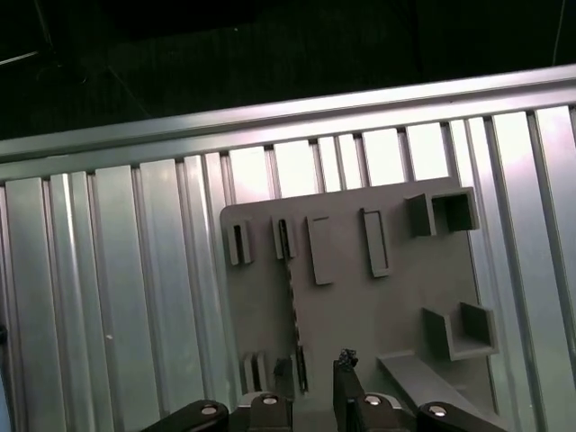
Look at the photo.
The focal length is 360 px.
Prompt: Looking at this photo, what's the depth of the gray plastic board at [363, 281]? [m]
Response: 0.302 metres, roughly.

